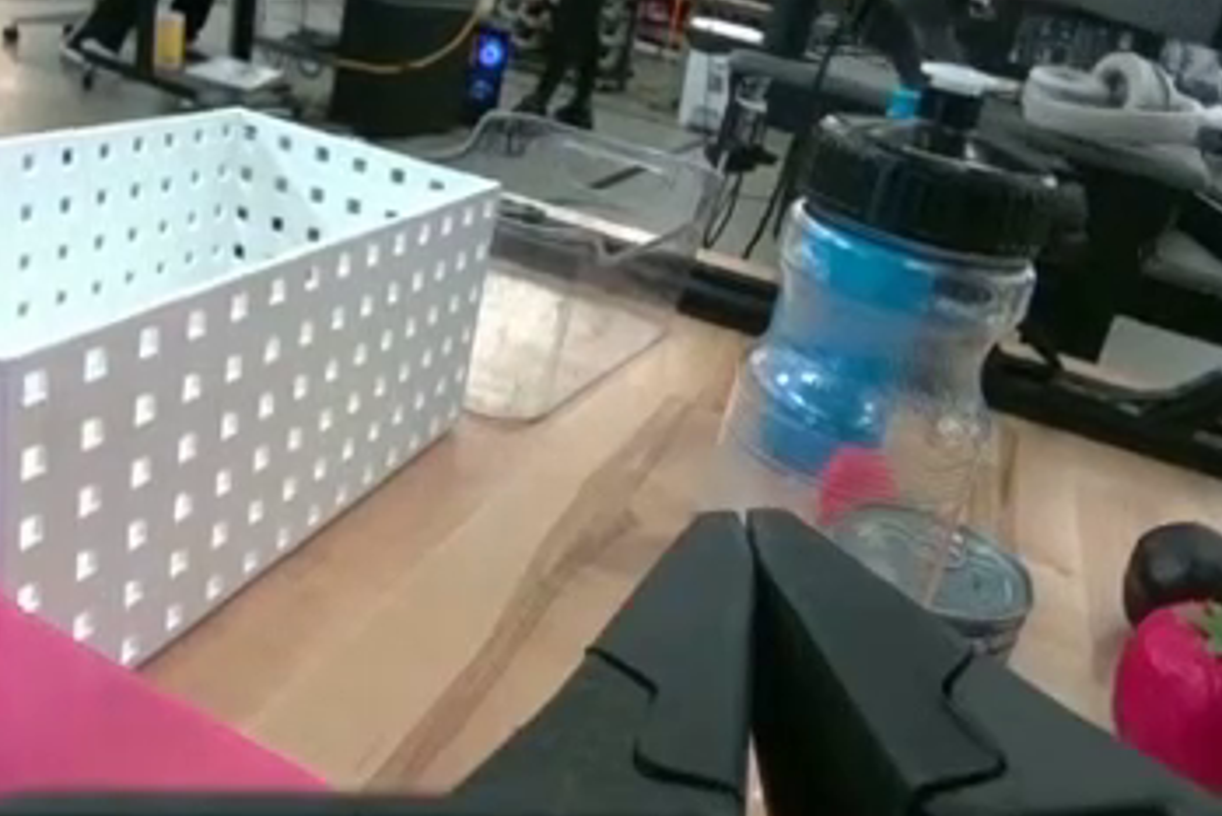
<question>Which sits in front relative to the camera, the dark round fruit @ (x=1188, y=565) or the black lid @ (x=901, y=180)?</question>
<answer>the black lid</answer>
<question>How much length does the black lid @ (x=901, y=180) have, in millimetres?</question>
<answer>64 mm</answer>
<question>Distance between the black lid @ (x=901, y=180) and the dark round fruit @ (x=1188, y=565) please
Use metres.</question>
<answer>0.292 m</answer>
